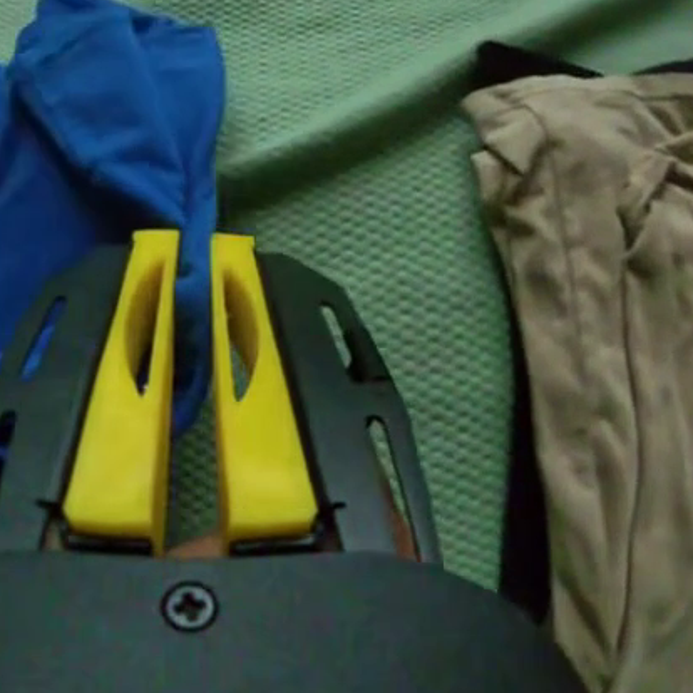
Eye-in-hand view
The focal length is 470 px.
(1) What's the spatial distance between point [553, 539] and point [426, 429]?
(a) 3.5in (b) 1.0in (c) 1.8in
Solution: (a) 3.5in
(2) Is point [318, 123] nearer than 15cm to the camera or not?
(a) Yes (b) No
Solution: (b) No
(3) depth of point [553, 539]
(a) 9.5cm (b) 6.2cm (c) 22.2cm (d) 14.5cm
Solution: (c) 22.2cm
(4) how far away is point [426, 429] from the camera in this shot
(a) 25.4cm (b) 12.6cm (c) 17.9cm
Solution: (a) 25.4cm
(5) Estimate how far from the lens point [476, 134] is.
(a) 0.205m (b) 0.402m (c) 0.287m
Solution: (c) 0.287m
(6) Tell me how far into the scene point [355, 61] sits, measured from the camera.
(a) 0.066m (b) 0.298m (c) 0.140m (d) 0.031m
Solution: (b) 0.298m
